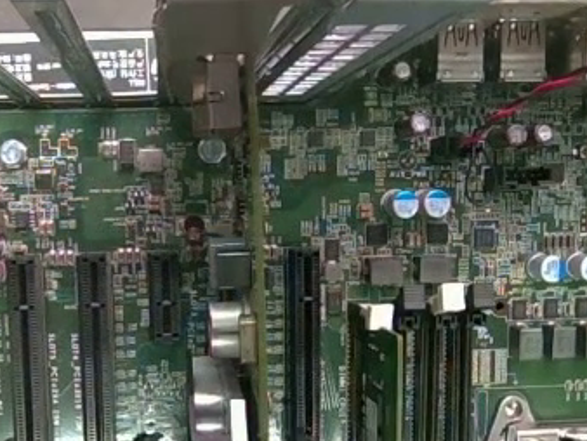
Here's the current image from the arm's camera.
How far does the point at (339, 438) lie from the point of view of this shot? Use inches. It's 8.4 in away.
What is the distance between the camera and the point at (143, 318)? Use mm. I'd say 201 mm.
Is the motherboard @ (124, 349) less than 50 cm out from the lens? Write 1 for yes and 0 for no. 1
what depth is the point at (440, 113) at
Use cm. Maybe 21.5 cm.
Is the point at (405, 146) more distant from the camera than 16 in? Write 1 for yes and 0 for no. 0
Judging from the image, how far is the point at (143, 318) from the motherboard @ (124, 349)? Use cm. Somewhere around 1.1 cm.
